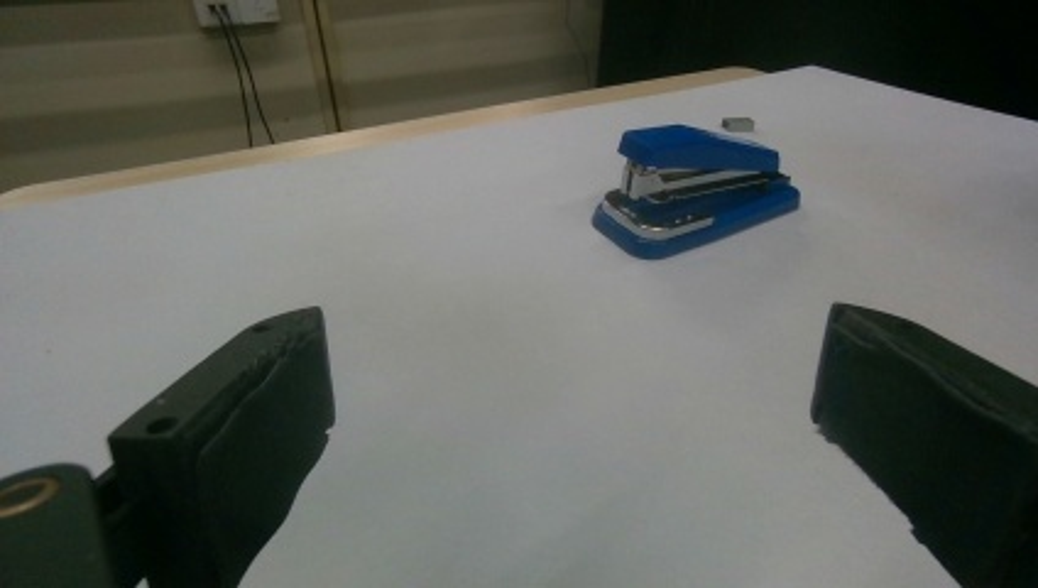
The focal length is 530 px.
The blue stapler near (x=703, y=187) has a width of 6.8 centimetres.
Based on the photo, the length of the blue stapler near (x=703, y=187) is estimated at 11.4 centimetres.
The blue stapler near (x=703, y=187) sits 30.5 centimetres from the camera.
